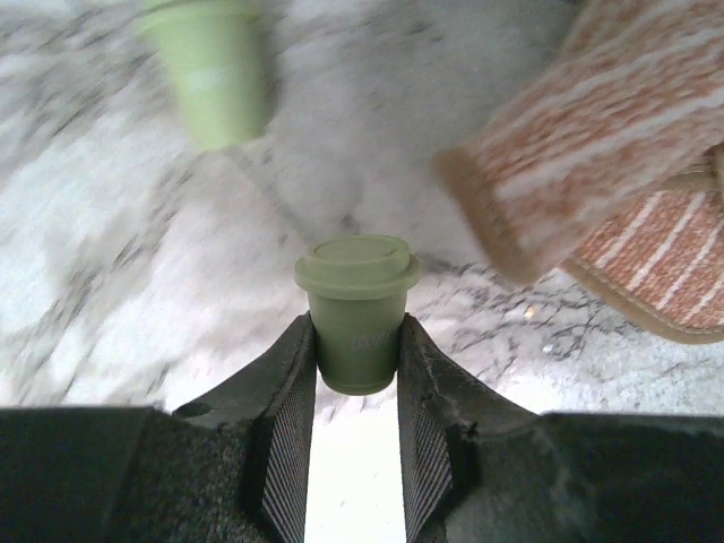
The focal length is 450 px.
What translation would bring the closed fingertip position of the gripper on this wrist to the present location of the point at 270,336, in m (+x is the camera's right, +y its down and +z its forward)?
(-0.031, 0.007, 0.028)

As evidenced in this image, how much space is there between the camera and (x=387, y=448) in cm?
18.6

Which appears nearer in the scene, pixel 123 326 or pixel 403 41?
pixel 403 41

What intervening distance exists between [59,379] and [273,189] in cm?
12.0

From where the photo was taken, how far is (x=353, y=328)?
12.3 centimetres

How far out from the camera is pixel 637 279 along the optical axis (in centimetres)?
16.0

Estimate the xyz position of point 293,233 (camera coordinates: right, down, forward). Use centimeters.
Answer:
(-2.7, -1.5, 16.8)

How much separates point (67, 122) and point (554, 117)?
164 millimetres

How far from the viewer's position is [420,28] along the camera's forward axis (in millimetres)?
153

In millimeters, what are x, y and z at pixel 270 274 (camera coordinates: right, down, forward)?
(-36, 0, 171)

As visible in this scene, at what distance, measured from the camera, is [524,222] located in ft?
0.332

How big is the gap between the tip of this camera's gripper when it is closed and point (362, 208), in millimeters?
46

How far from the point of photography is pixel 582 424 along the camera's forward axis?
0.108 ft

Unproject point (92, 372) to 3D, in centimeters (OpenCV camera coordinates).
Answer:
(-11.1, 4.0, 18.0)

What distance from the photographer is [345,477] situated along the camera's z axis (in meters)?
0.190

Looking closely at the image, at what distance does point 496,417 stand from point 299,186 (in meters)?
0.119

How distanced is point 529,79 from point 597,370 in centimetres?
11.6

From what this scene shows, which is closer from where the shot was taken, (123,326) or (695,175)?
(695,175)

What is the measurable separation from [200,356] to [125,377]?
3.3 cm

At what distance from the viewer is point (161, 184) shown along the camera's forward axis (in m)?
0.164

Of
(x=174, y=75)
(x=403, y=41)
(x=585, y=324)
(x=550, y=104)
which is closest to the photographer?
(x=550, y=104)

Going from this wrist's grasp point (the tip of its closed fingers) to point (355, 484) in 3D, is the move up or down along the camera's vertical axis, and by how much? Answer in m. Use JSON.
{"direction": "down", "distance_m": 0.073}

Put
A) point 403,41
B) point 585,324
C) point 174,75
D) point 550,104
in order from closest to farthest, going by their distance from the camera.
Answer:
point 550,104
point 174,75
point 403,41
point 585,324

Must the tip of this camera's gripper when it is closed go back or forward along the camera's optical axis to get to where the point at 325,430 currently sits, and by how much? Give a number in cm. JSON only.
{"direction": "forward", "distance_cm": 3.6}

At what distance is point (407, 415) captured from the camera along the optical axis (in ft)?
0.335

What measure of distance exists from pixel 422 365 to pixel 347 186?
0.087 meters

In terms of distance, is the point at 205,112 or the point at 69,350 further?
the point at 69,350
